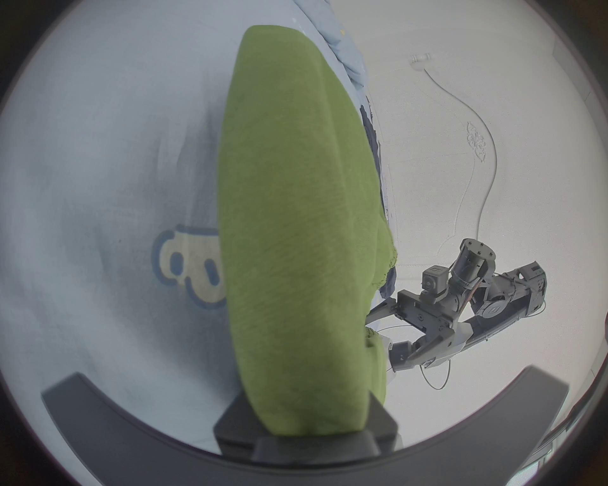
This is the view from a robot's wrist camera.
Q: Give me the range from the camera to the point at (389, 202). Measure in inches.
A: approximately 31.0 in
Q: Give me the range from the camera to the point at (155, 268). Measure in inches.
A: approximately 1.8 in
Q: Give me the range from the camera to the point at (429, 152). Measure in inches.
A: approximately 25.2 in
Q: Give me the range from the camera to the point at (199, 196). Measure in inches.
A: approximately 2.4 in
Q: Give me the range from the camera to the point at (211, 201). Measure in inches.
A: approximately 2.6 in
